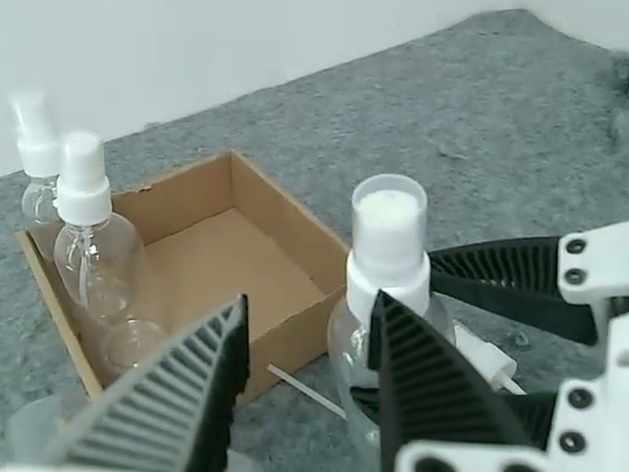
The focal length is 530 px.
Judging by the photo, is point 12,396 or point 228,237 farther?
point 228,237

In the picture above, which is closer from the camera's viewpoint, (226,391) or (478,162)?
(226,391)

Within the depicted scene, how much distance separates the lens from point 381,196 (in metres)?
0.14

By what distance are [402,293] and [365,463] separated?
15.7 centimetres

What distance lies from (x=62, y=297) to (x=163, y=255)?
0.302ft

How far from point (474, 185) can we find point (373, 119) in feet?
0.44

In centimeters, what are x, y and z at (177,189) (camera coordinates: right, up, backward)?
(-9.9, 3.3, -37.8)

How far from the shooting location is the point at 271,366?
0.943 feet

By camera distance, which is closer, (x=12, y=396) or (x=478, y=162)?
(x=12, y=396)

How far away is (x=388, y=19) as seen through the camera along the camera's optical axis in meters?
0.64

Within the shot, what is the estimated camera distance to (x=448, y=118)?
0.53 metres

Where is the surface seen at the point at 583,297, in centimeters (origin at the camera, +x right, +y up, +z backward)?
(7.3, -1.7, -14.6)

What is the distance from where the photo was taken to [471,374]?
0.11m

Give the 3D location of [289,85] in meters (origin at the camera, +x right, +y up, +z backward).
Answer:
(-0.028, 0.169, -0.587)

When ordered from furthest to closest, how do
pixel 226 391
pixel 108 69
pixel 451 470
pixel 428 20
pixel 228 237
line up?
pixel 428 20 → pixel 108 69 → pixel 228 237 → pixel 226 391 → pixel 451 470

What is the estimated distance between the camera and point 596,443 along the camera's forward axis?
0.12m

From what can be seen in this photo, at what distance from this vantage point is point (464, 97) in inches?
22.25

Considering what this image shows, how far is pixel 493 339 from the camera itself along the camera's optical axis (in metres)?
0.33

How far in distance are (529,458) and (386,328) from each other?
0.04 meters

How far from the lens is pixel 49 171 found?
0.27m

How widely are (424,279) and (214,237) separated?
0.867 ft

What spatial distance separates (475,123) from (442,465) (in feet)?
1.59

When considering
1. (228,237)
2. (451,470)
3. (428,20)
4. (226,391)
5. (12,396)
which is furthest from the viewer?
(428,20)
